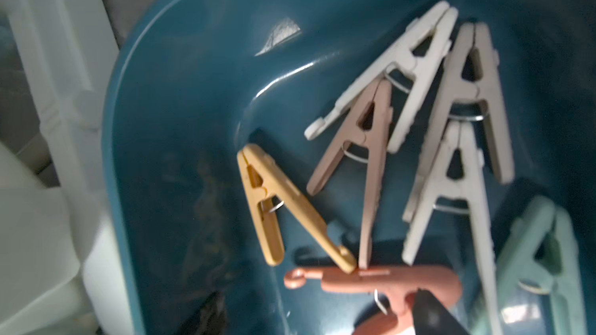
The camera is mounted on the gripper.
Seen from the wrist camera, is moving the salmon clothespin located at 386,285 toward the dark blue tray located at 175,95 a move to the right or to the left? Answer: Left
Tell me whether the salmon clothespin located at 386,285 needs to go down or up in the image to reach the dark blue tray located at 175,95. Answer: Up
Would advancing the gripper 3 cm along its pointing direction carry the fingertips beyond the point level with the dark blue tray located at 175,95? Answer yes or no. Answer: No
